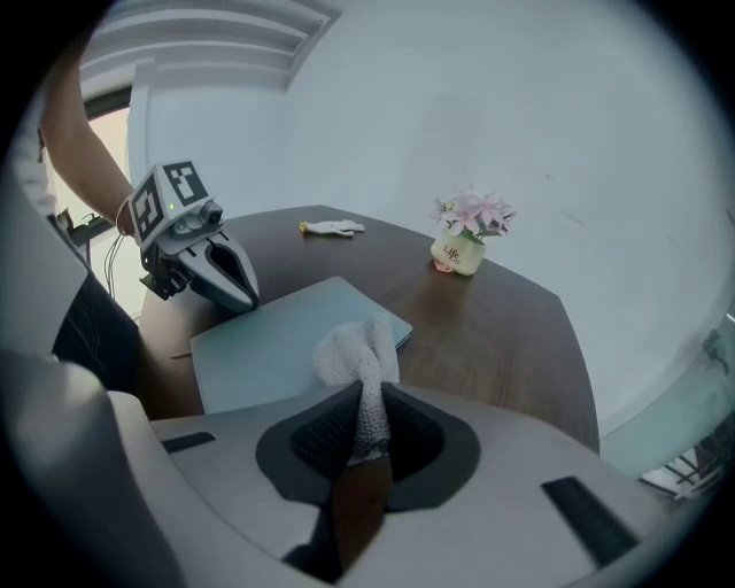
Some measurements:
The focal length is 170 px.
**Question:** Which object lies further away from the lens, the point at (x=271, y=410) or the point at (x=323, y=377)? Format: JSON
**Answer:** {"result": "point at (x=323, y=377)"}

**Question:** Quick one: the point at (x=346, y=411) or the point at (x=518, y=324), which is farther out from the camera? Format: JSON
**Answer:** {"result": "point at (x=518, y=324)"}

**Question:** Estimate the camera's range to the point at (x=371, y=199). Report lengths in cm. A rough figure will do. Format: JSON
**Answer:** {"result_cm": 75}

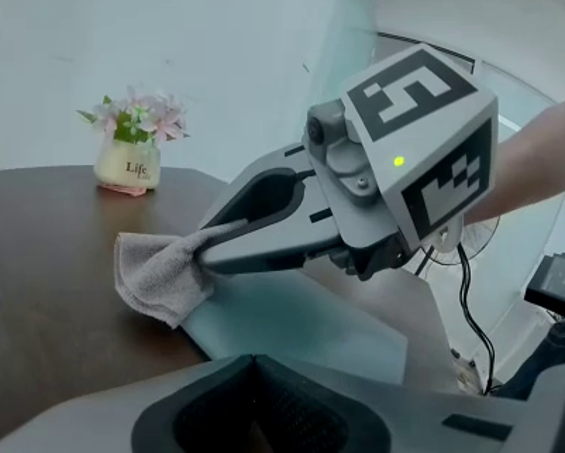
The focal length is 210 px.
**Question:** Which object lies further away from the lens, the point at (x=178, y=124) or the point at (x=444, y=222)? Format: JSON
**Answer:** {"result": "point at (x=178, y=124)"}

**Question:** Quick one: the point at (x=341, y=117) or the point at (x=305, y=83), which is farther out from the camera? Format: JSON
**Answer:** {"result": "point at (x=305, y=83)"}

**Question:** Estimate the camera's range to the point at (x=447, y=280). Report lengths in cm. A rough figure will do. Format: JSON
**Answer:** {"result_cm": 160}

